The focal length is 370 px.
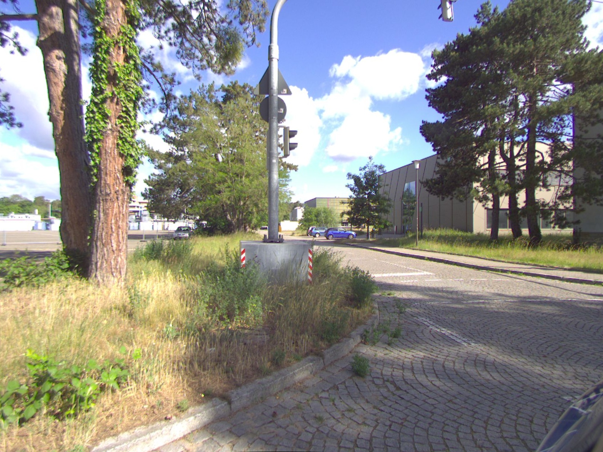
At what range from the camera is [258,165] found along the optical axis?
35.9 m

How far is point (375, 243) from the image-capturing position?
30.4m

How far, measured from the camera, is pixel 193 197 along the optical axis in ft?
138

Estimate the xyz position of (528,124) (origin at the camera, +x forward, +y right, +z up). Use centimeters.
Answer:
(2269, 1330, 575)

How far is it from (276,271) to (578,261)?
12.6 meters

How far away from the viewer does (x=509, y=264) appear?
14506 millimetres

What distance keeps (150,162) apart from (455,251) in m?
36.0

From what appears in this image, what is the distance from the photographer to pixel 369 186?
35022 mm

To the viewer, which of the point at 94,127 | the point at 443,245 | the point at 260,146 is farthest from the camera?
the point at 260,146

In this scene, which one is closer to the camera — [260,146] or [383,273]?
[383,273]

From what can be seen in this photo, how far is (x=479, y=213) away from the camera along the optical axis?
39890mm

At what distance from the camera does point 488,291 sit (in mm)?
8671

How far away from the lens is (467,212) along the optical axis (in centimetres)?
4093

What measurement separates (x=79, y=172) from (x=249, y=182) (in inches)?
1059

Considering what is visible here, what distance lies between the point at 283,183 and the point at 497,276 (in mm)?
26310

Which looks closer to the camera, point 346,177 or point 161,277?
point 161,277

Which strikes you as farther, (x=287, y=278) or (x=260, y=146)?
(x=260, y=146)

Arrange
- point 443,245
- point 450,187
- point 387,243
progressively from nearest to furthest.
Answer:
point 443,245
point 450,187
point 387,243

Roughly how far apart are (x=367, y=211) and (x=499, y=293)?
2539 centimetres

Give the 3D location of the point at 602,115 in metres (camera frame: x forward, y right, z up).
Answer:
(21.46, 16.54, 5.87)

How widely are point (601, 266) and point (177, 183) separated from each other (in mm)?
34013

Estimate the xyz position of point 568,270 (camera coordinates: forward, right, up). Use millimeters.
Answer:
(12880, 8808, -1417)

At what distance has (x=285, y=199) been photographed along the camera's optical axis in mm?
36003
